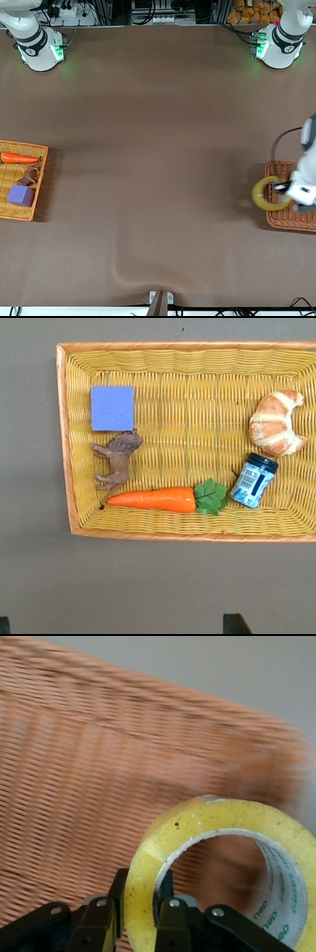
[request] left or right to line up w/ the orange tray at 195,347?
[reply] Measured against the claw, the orange tray at 195,347 lies right.
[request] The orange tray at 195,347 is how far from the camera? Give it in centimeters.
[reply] The orange tray at 195,347 has a depth from the camera of 49.0 cm.
